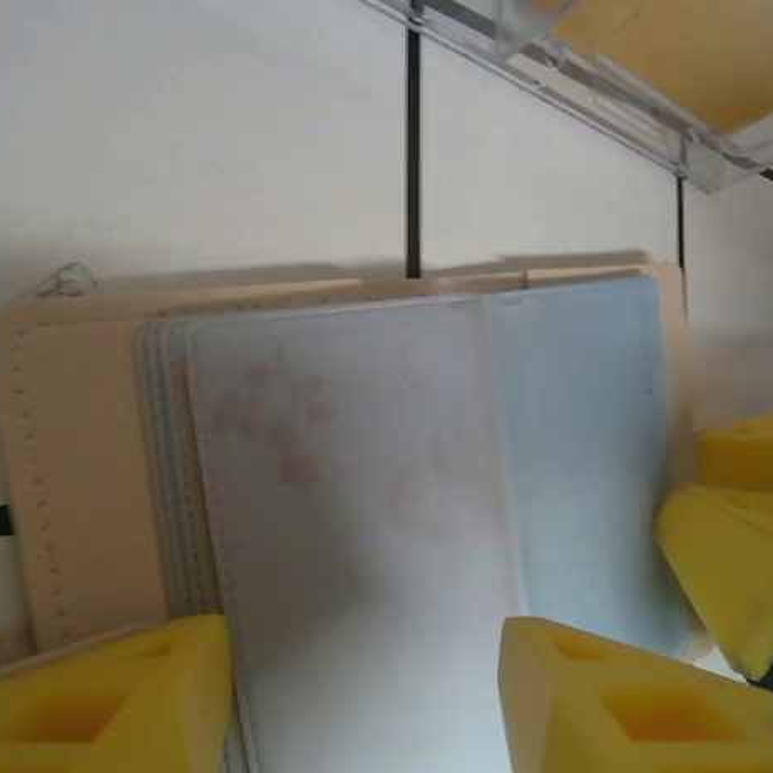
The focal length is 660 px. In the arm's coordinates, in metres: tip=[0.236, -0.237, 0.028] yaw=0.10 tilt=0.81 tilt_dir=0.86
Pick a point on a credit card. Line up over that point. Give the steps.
Credit card: at (327, 487)
Spot straight below the gripper: (315, 627)
Error right in the image ≈ 0.002 m
Error up in the image ≈ 0.022 m
Image right, in the arm's axes = (cos(yaw), sin(yaw)) = (cos(0.10), sin(0.10)) = (0.995, 0.100)
Image up, in the arm's axes = (-sin(yaw), cos(yaw)) = (-0.100, 0.995)
Move = error right × image right + error up × image up = 0.002 × (0.995, 0.100) + 0.022 × (-0.100, 0.995) = (0.000, 0.022) m
New position = tip + move = (0.236, -0.237) + (0.000, 0.022) = (0.236, -0.215) m
Length of the move = √(0.000² + 0.022²) = 0.022 m
Lined up before the move (within 0.02 m)? 0.022 ≥ 0.02, so no
